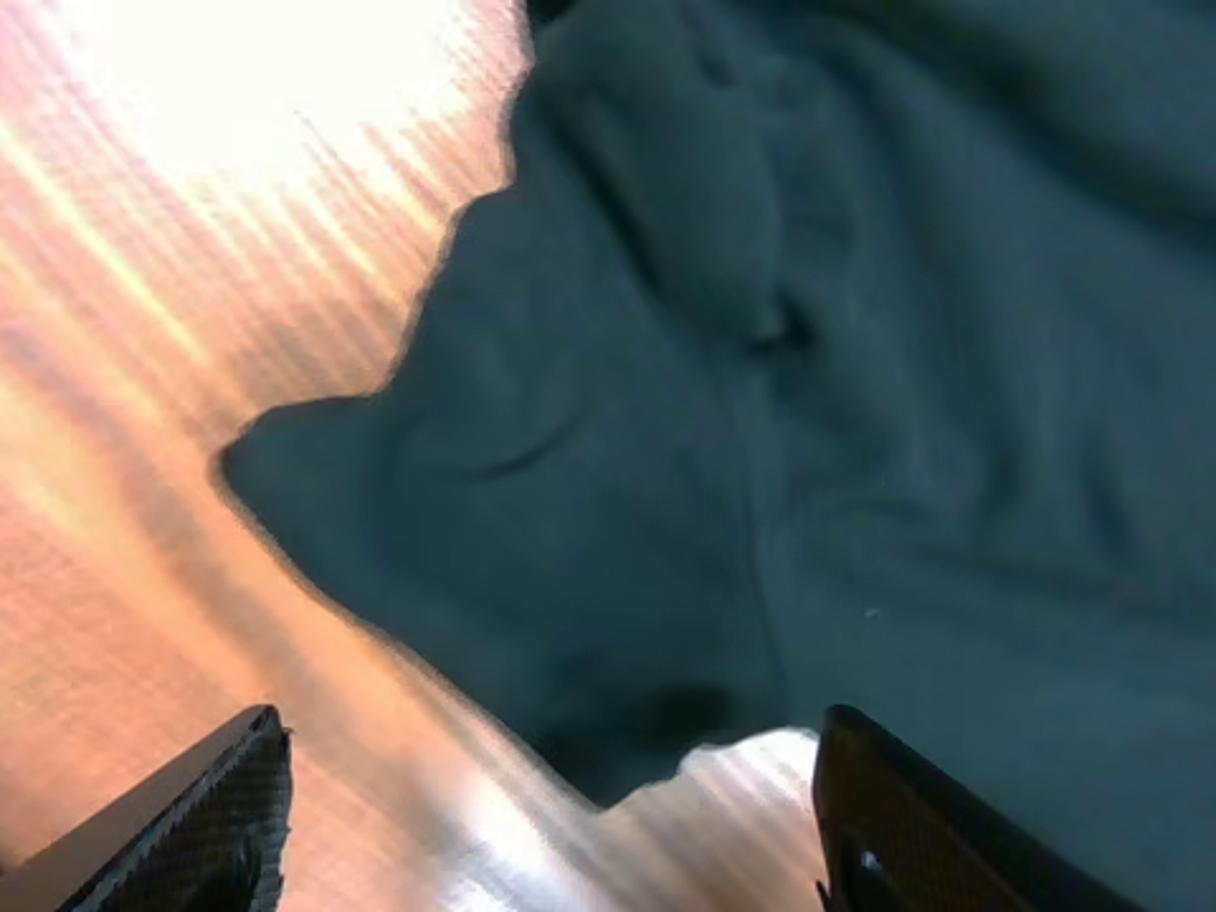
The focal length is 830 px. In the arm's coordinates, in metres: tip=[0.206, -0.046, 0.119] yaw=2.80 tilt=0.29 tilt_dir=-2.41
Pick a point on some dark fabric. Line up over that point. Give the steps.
Dark fabric: pixel (865, 421)
Spot straight below the gripper: (485, 487)
Gap right in the picture ≈ 0.107 m
Gap up in the picture ≈ 0.018 m
Picture right, in the arm's axes = (cos(yaw), sin(yaw)) = (cos(2.80), sin(2.80)) = (-0.942, 0.335)
Picture up, in the arm's axes = (-sin(yaw), cos(yaw)) = (-0.335, -0.942)
Move = gap right · picture right + gap up · picture up = 0.107 · (-0.942, 0.335) + 0.018 · (-0.335, -0.942) = (-0.107, 0.019) m
Target = tip + move = (0.206, -0.046) + (-0.107, 0.019) = (0.099, -0.027) m
Distance to move = √((-0.107)² + 0.019²) = 0.109 m
Already lined up (within 0.02 m)? 0.109 ≥ 0.02, so no
